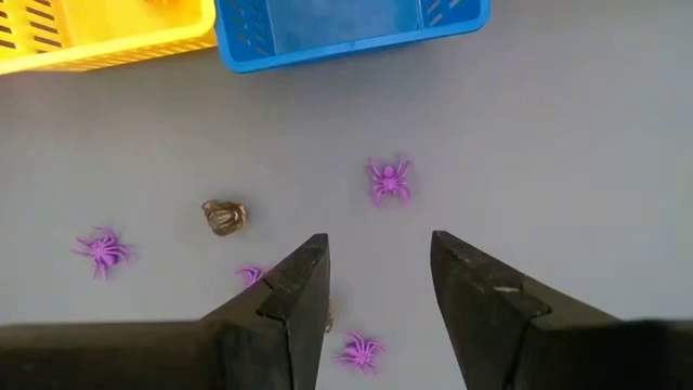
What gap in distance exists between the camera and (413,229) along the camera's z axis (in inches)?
8.33

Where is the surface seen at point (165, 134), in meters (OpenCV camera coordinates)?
(-0.105, -0.035, 0.206)

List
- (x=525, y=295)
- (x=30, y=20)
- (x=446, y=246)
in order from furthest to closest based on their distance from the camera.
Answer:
(x=30, y=20)
(x=446, y=246)
(x=525, y=295)

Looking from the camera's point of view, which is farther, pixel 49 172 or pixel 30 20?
pixel 49 172

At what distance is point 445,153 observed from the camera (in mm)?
207

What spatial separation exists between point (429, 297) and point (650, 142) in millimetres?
159

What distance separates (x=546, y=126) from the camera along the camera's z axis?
205mm

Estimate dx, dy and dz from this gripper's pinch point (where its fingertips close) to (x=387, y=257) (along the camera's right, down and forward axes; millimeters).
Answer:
(15, 19, 104)

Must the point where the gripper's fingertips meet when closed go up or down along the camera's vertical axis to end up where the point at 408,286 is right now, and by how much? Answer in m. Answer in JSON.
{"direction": "down", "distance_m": 0.037}

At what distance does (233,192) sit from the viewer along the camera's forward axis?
20.9 centimetres

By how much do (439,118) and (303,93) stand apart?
3.13 inches

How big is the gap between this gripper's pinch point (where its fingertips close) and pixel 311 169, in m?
0.108

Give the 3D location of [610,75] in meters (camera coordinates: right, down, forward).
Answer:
(0.154, -0.069, 0.202)

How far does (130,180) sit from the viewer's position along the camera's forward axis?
20.9cm

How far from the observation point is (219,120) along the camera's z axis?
0.672 ft

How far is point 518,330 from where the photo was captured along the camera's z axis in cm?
6.1

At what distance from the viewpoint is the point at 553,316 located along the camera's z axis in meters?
0.058

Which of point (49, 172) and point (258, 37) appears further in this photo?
point (49, 172)

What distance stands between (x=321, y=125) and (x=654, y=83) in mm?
195

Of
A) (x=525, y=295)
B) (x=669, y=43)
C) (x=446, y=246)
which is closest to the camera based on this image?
(x=525, y=295)

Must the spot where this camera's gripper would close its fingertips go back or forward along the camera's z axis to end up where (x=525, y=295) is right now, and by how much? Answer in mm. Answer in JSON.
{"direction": "back", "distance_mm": 43}

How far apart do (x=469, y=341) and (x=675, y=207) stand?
0.214 metres

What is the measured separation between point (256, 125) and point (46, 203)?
13.6cm

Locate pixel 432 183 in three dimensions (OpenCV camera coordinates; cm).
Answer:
(5.2, -0.7, 20.9)

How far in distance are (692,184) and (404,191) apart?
17.1 centimetres

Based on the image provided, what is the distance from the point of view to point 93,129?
0.675 feet
